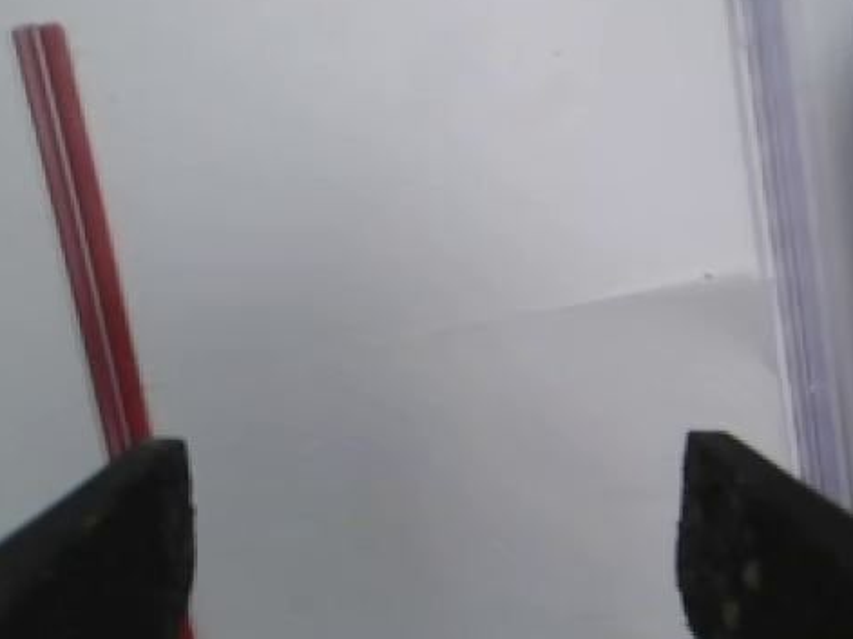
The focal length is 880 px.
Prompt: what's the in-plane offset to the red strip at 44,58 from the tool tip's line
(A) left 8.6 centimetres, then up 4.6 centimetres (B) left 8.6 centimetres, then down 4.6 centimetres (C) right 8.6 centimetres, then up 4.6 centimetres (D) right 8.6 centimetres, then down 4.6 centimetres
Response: (A) left 8.6 centimetres, then up 4.6 centimetres

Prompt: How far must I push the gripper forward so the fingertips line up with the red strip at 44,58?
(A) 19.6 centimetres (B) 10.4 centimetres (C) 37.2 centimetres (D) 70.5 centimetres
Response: (B) 10.4 centimetres

